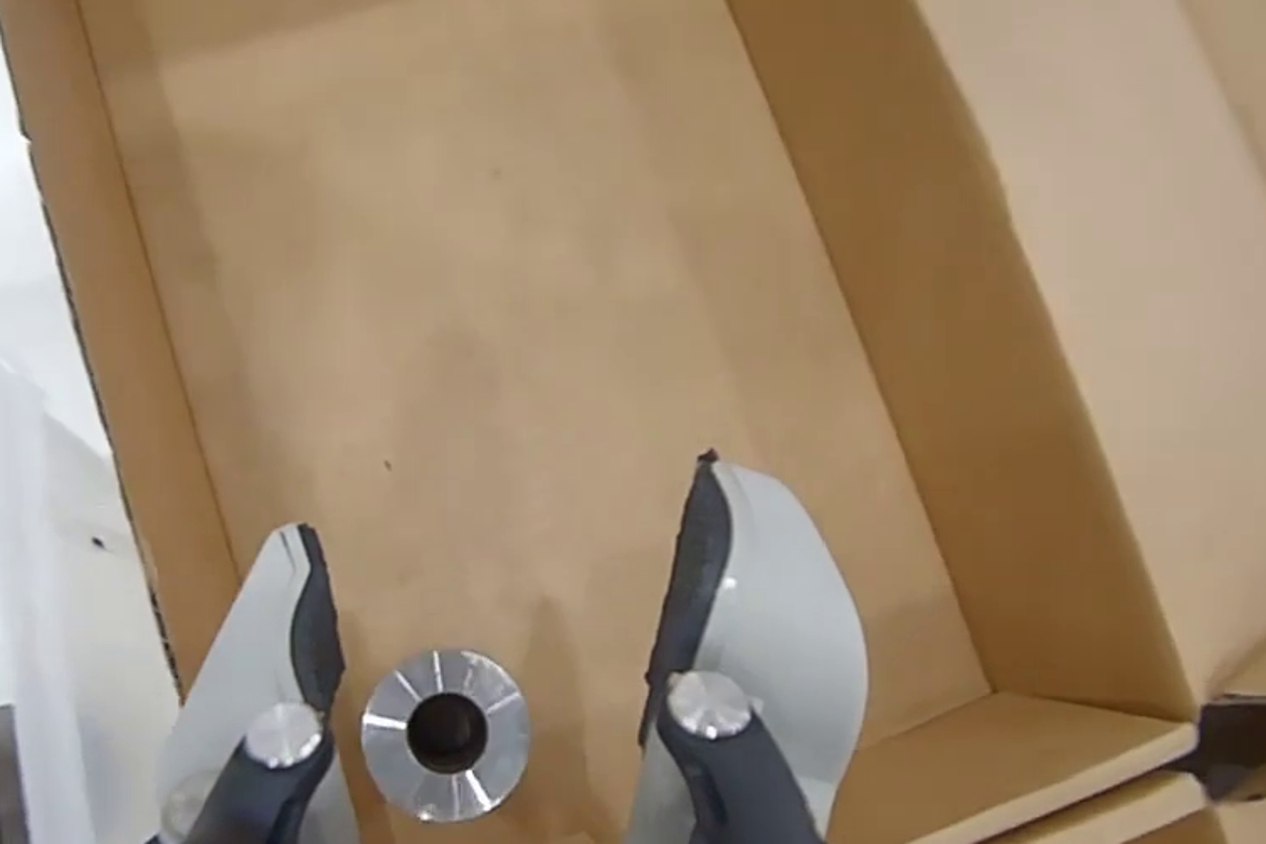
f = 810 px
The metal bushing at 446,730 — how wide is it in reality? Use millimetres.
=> That'd be about 37 millimetres.
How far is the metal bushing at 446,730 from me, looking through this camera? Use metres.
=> It's roughly 0.183 metres from the lens.
